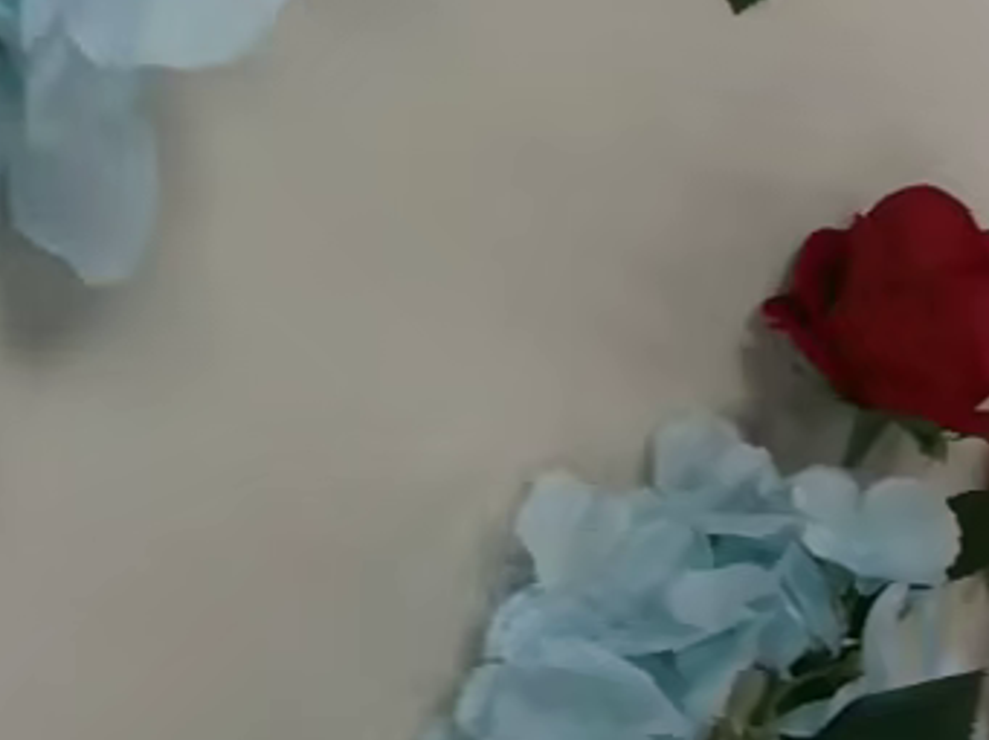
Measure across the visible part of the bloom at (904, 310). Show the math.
Real span ~ 6.2 cm
Edges: (846, 395), (970, 216)
Span in pixels = sqrt((970 - 846)**2 + (395 - 216)**2) = 218 px
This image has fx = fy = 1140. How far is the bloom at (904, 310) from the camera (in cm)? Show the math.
Depth = focal length * real span / span in pixels = 1140 * 6.2 / 218 = 32.4 cm
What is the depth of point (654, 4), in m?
0.337
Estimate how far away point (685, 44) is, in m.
0.344
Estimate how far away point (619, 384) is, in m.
0.342
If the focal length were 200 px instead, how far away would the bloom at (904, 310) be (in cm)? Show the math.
Depth = focal length * real span / span in pixels = 200 * 6.2 / 218 = 5.7 cm
